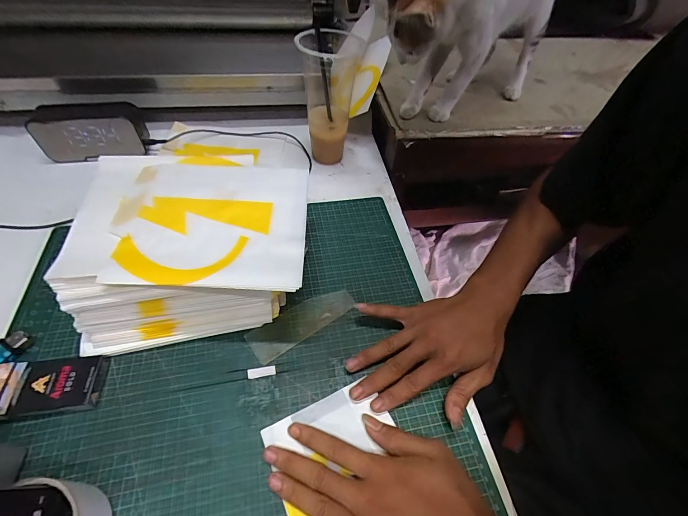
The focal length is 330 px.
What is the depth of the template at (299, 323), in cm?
37.2
